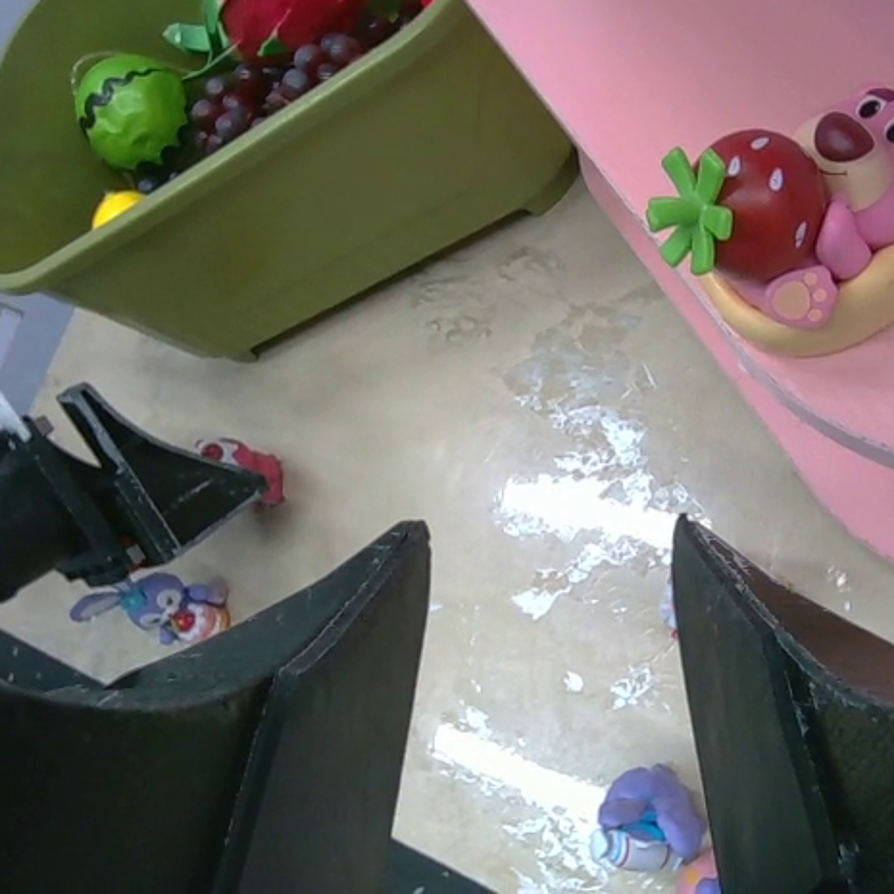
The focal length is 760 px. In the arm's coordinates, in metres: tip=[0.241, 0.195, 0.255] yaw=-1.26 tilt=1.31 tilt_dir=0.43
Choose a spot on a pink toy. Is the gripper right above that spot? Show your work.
Pink toy: at (220, 450)
Where the gripper would land: (775, 669)
Offset right in the image ≈ -0.311 m
Offset up in the image ≈ 0.141 m
Image right, in the arm's axes = (cos(yaw), sin(yaw)) = (cos(-1.26), sin(-1.26)) = (0.306, -0.952)
Image up, in the arm's axes = (-sin(yaw), cos(yaw)) = (0.952, 0.306)
Move = offset right × image right + offset up × image up = -0.311 × (0.306, -0.952) + 0.141 × (0.952, 0.306) = (0.039, 0.339) m
New position = tip + move = (0.241, 0.195) + (0.039, 0.339) = (0.280, 0.534) m
Length of the move = √(0.039² + 0.339²) = 0.341 m
Lined up (within 0.02 m)? 0.341 ≥ 0.02, so no
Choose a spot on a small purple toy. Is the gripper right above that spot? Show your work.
Small purple toy: at (181, 610)
Where the gripper would land: (775, 669)
Offset right in the image ≈ -0.356 m
Offset up in the image ≈ 0.050 m
Image right, in the arm's axes = (cos(yaw), sin(yaw)) = (cos(-1.26), sin(-1.26)) = (0.306, -0.952)
Image up, in the arm's axes = (-sin(yaw), cos(yaw)) = (0.952, 0.306)
Move = offset right × image right + offset up × image up = -0.356 × (0.306, -0.952) + 0.050 × (0.952, 0.306) = (-0.061, 0.354) m
New position = tip + move = (0.241, 0.195) + (-0.061, 0.354) = (0.180, 0.549) m
Length of the move = √((-0.061)² + 0.354²) = 0.359 m
Lined up (within 0.02 m)? 0.359 ≥ 0.02, so no
